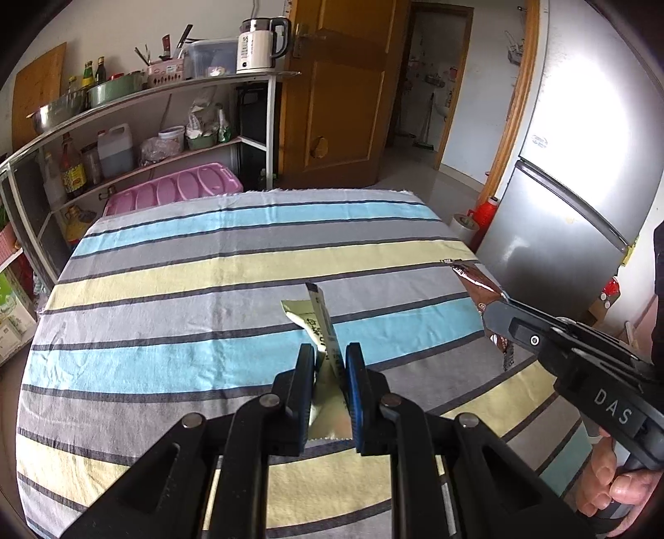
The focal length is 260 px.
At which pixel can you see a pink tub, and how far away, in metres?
[174,187], 0.773 metres

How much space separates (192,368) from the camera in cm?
16.8

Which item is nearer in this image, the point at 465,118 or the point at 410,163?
the point at 465,118

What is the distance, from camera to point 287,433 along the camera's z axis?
0.225 ft

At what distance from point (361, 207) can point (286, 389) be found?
0.33m

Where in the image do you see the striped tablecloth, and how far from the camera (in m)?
(186,290), 0.220 m

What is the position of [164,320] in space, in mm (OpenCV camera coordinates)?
(-147, 31, 193)

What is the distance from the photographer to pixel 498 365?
0.639 ft

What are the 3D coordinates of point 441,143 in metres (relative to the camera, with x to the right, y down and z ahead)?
(1.149, -1.440, 2.123)

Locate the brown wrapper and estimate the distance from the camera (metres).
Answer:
(477, 286), 0.140 metres

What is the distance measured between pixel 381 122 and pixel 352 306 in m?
1.53

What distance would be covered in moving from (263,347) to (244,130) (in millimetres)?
1207

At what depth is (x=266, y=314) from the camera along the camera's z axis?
214 millimetres

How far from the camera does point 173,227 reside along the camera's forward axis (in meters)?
0.29

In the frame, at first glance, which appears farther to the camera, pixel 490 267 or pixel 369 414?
pixel 490 267

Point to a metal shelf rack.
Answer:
[156, 89]

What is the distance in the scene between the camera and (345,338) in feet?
0.68

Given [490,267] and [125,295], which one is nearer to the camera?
[125,295]

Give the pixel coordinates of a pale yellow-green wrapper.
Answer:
(316,329)

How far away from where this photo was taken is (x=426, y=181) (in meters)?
1.95

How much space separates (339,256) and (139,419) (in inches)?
9.82

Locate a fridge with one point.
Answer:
[581, 166]

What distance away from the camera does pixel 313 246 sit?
28.8 centimetres
